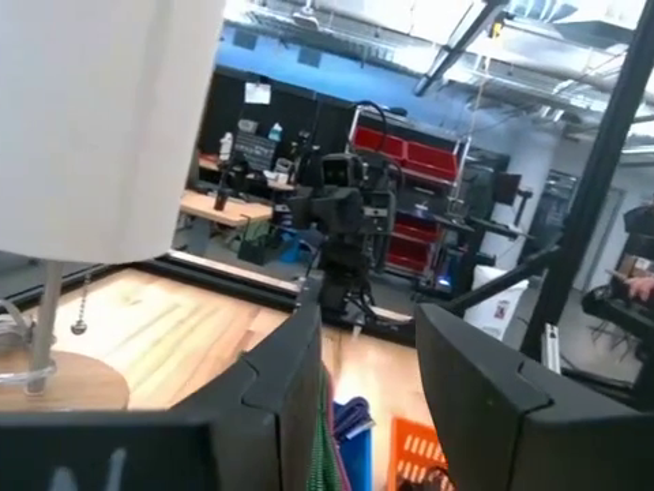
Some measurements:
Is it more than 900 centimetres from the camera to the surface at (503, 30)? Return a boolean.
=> false
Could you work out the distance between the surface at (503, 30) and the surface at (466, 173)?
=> 141 centimetres
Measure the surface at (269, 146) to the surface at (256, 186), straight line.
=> 180 centimetres
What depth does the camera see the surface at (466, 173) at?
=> 440 centimetres
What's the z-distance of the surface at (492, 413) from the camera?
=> 7 centimetres
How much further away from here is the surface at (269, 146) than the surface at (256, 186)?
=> 167 centimetres
